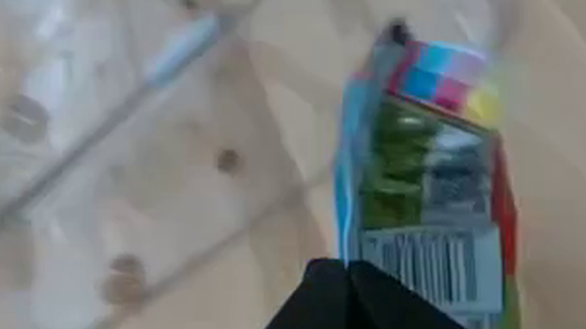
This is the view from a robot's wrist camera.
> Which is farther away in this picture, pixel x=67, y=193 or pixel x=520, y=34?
pixel x=67, y=193
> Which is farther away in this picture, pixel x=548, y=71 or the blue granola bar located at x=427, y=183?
pixel x=548, y=71
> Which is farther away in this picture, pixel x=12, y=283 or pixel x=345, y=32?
pixel x=12, y=283
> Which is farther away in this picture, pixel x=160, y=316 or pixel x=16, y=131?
pixel x=16, y=131
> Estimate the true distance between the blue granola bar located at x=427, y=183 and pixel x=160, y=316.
approximately 0.16 meters
